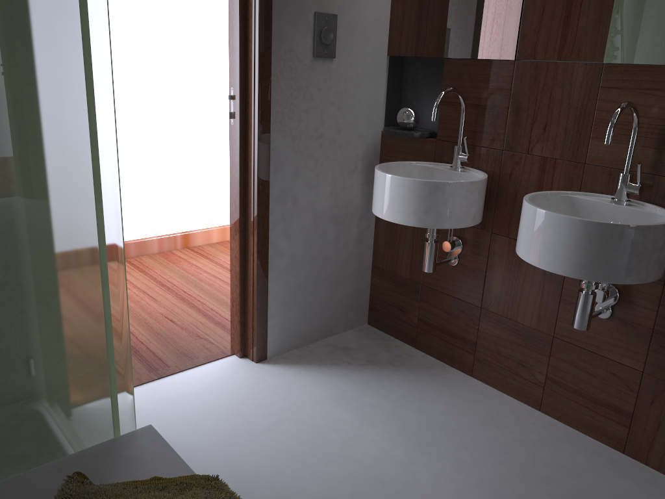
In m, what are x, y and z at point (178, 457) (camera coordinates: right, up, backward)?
(-0.31, -0.42, -1.17)

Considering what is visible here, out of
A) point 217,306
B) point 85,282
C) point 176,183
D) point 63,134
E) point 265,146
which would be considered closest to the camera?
point 63,134

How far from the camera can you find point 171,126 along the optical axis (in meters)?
3.60

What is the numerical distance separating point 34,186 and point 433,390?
1744 mm

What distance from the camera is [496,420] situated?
214 centimetres

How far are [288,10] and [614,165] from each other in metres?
1.25

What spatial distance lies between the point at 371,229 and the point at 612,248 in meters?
1.32

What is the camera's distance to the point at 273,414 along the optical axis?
6.91ft

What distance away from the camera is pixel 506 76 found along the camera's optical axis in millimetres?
2073

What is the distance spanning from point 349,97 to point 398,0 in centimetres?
45

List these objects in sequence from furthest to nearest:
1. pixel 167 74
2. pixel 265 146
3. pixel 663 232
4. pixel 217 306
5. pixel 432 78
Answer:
pixel 167 74, pixel 217 306, pixel 432 78, pixel 265 146, pixel 663 232

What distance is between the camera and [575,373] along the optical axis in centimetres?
207

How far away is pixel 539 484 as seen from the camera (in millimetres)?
1815

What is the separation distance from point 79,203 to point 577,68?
1.59 m

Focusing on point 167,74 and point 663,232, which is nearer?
point 663,232

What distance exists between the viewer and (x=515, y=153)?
2099 mm

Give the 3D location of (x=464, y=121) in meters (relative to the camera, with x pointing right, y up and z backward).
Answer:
(0.50, 0.48, -2.18)

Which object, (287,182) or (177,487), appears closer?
(177,487)

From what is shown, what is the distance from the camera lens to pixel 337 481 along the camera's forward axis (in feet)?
5.86

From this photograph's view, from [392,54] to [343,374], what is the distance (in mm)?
1371

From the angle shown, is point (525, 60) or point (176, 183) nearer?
point (525, 60)

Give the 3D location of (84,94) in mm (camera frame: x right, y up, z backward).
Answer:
(-439, 274, -1017)

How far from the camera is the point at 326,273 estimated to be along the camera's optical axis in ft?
8.51
